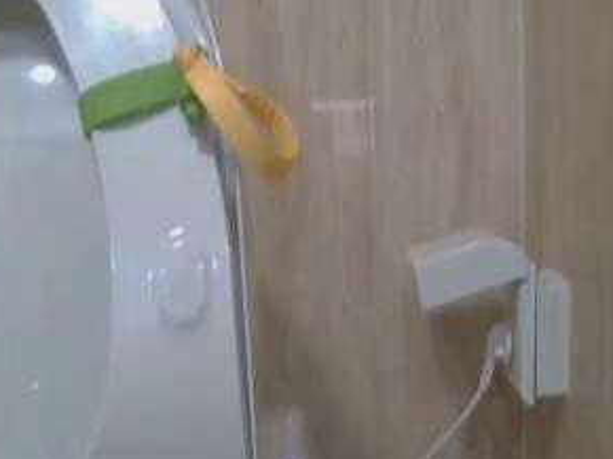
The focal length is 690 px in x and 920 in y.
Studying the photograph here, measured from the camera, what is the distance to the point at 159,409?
1.453 ft

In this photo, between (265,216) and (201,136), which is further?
(265,216)

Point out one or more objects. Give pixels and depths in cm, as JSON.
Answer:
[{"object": "wall socket", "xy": [550, 335], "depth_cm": 68.3}]

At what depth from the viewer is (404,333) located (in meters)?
0.83

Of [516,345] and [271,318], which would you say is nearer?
[516,345]

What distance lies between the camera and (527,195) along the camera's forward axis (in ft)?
2.70

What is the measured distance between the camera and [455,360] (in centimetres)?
82.4

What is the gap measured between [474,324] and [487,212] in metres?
0.10

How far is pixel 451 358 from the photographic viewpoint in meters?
0.82

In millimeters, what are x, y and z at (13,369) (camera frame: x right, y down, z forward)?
(-220, 80, 539)

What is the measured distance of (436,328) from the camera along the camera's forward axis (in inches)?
32.52

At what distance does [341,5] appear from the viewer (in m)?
0.83

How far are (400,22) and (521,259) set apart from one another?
0.869ft

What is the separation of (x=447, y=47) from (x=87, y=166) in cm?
45.3

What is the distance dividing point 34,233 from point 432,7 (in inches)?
19.57

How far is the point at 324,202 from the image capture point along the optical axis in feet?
2.73

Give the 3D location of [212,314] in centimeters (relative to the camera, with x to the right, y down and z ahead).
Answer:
(-5.8, 4.1, 44.7)
